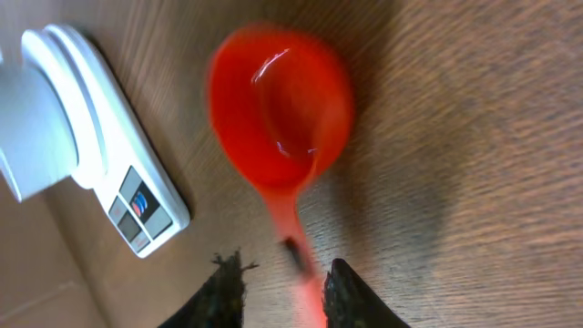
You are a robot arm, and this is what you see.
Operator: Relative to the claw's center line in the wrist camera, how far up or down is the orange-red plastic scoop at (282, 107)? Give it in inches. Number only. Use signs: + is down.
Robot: -1.6
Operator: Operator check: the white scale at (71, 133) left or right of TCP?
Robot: left
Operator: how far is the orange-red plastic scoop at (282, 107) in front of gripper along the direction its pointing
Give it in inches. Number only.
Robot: 2.1
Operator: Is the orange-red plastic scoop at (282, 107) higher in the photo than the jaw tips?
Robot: yes
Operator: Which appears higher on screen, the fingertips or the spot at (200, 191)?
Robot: the spot at (200, 191)
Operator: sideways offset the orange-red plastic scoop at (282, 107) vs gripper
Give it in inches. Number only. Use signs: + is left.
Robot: 0.1
